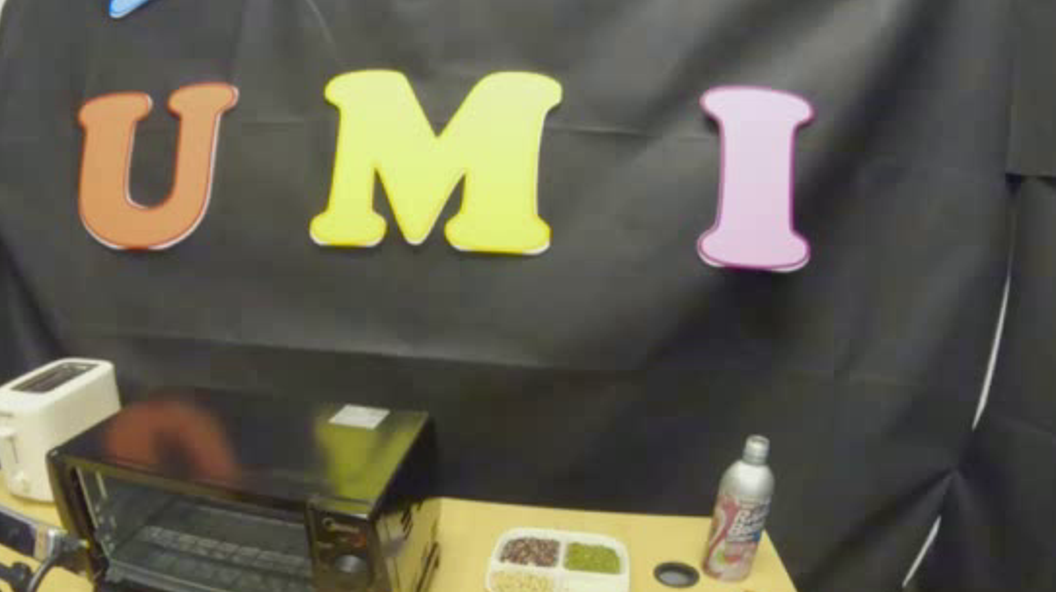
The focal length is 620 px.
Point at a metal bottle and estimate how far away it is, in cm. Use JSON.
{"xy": [749, 483], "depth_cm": 62.3}
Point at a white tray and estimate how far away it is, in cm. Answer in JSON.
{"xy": [593, 591], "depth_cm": 62.0}
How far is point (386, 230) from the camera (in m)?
0.816
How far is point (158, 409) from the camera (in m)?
0.570
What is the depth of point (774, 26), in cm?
71.6
